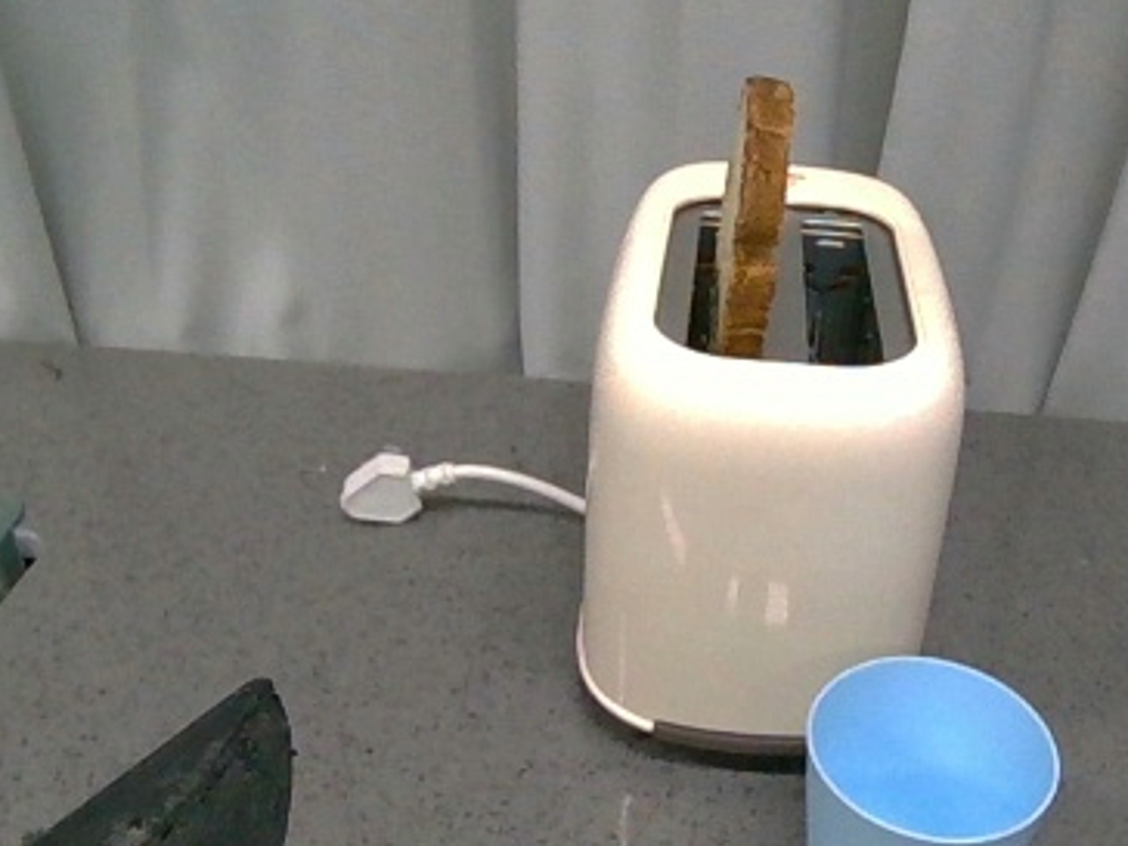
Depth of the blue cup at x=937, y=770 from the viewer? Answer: ~427 millimeters
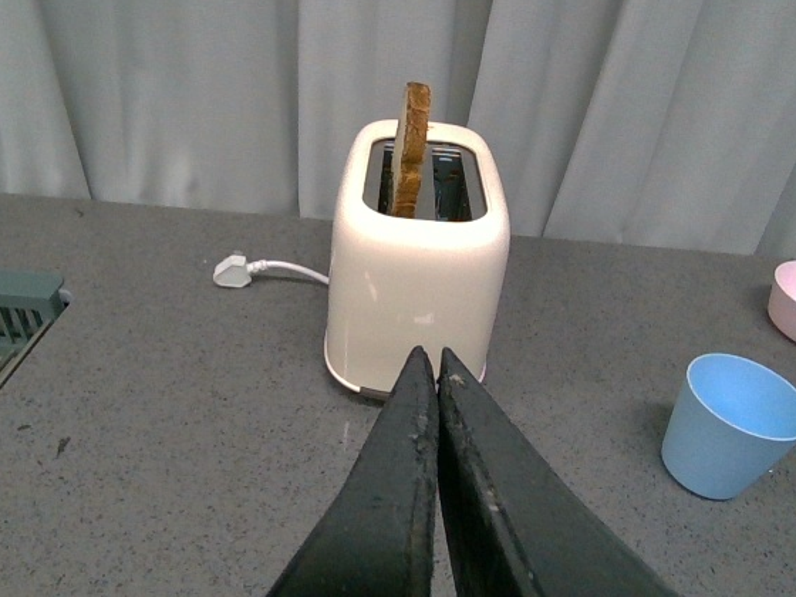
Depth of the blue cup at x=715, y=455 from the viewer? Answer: ~377 millimeters
